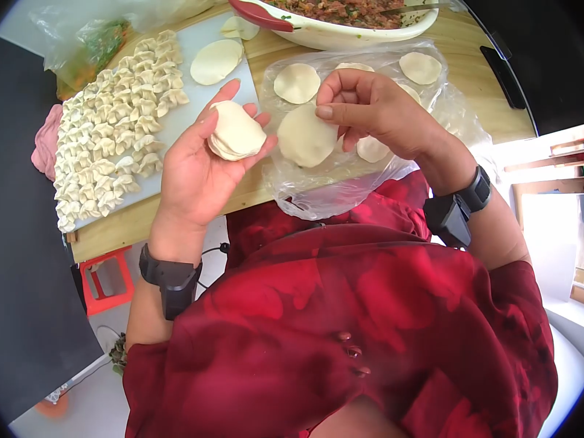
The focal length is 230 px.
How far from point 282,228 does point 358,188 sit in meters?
0.14

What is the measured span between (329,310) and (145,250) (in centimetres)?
19.6

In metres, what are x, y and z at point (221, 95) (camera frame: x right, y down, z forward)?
(-0.077, -0.138, 0.215)

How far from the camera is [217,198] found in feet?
0.71

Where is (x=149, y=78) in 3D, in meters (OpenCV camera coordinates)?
(-0.227, -0.229, 0.254)

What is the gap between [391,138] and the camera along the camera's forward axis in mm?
172

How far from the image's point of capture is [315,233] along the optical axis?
0.26m

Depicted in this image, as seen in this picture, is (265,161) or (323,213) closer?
(323,213)

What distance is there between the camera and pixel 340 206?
244 mm

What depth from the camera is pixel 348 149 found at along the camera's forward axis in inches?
8.88

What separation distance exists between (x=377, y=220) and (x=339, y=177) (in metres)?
0.13

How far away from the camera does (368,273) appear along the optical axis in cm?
16.6

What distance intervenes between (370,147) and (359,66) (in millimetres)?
130

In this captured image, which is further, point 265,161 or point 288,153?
point 265,161

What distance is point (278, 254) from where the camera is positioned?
0.785 feet

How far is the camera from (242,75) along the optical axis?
0.891 ft

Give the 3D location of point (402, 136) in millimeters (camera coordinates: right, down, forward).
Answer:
(95, -70, 167)

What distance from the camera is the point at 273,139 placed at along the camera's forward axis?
0.24 m

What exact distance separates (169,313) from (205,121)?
19.1 centimetres

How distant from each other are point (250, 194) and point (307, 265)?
150mm
